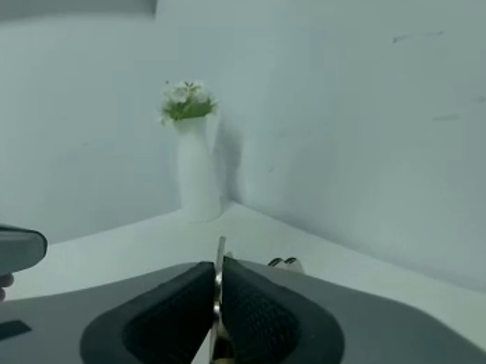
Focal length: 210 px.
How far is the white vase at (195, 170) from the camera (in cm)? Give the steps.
True span ≈ 7.6 cm
Edge pixels: (178, 172), (213, 168)
Span in the image = √((213 − 178)² + (172 − 168)²) = 35 px
Distance = focal length × true span ÷ span in the image = 210 × 7.6 ÷ 35 = 45.6 cm
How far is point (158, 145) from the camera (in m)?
1.006
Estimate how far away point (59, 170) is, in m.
0.786
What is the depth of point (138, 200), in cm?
98.1
